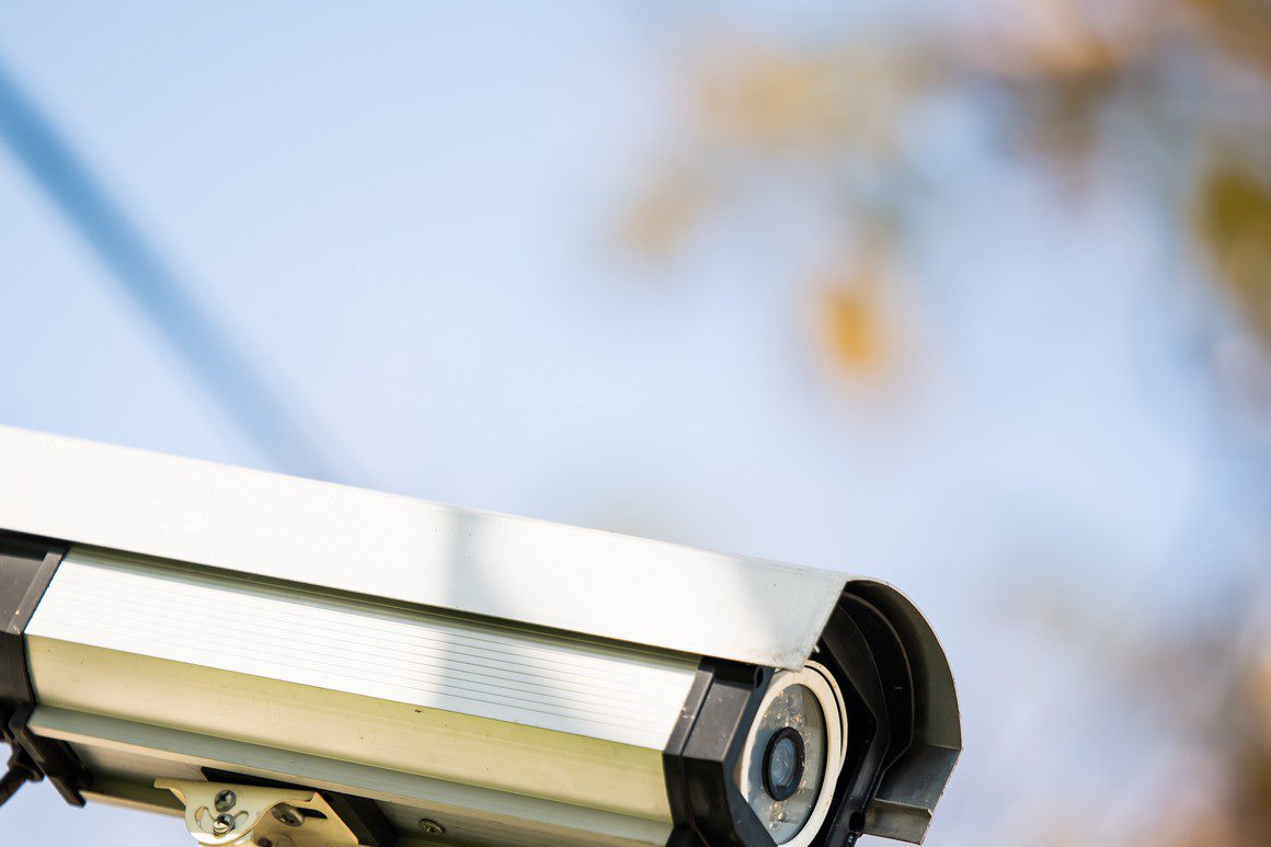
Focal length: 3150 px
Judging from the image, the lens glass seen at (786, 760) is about 43 millimeters long.
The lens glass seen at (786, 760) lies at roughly 851 millimeters from the camera.
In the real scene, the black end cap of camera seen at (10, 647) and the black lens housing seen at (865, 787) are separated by 239 millimeters, point to point.
